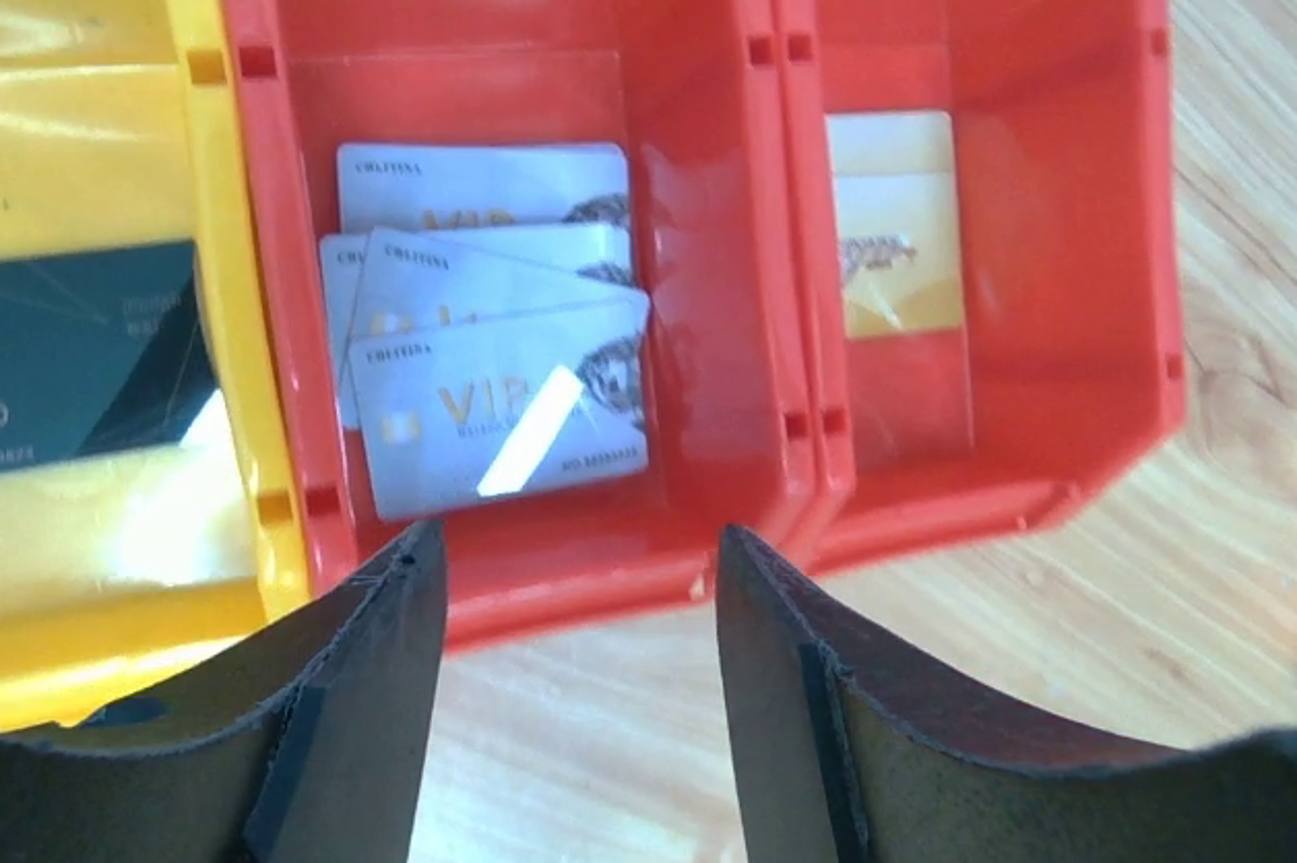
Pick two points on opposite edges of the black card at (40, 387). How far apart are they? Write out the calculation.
True size ≈ 5.4 cm
Endpoints: (20, 259), (53, 462)
Size in pixels = √((53 - 20)² + (462 - 259)²) = 206 px
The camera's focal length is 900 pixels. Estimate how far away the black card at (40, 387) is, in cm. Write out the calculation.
Depth = focal length · true size / size in pixels = 900 · 5.4 / 206 = 23.6 cm
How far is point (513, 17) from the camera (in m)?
0.245
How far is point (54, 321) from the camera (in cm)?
23.4
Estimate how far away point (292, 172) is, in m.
0.181
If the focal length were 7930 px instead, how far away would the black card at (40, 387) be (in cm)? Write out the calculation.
Depth = focal length · true size / size in pixels = 7930 · 5.4 / 206 = 207.9 cm
